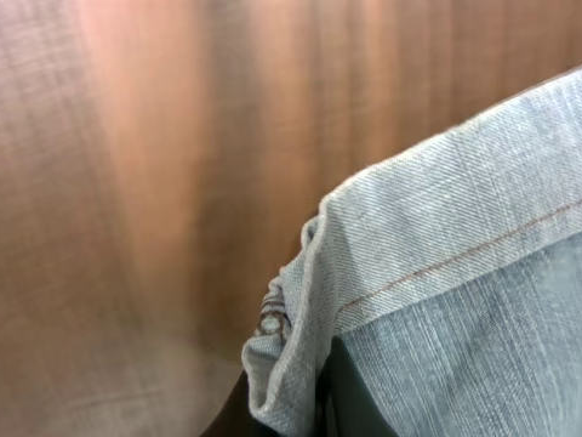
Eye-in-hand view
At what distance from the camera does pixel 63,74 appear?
About 8.2 cm
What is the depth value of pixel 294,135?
About 8.3 cm
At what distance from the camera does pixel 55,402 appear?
About 9.7 cm
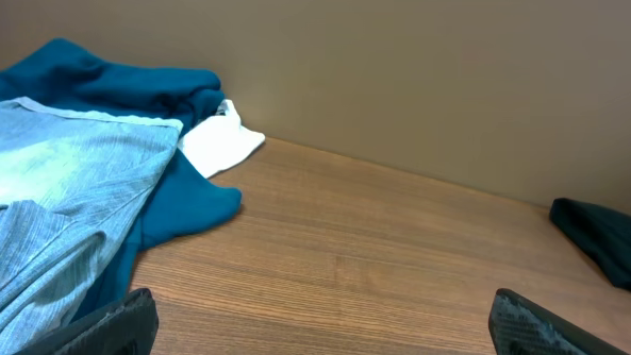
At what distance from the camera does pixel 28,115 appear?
About 42.3 cm
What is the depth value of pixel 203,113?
About 52.0 cm
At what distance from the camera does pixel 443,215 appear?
About 55.0 cm
